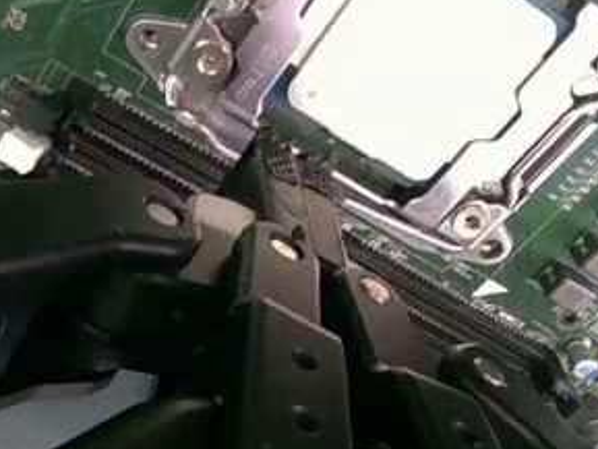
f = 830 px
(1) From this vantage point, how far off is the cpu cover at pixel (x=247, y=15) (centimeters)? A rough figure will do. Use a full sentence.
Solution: The cpu cover at pixel (x=247, y=15) sits 16 cm from the camera.
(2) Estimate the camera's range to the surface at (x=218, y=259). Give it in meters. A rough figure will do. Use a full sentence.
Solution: The z-distance from the camera to the surface at (x=218, y=259) is 0.12 m.
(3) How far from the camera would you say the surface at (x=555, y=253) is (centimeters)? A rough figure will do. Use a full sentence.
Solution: From the lens, the surface at (x=555, y=253) is about 20 cm away.
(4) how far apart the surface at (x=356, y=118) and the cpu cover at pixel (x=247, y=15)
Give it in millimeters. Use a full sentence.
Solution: The cpu cover at pixel (x=247, y=15) lies at a distance from the surface at (x=356, y=118) of about 31 mm.
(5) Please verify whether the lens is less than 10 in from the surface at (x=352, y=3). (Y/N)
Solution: Y
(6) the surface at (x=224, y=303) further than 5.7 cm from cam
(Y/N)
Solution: Y
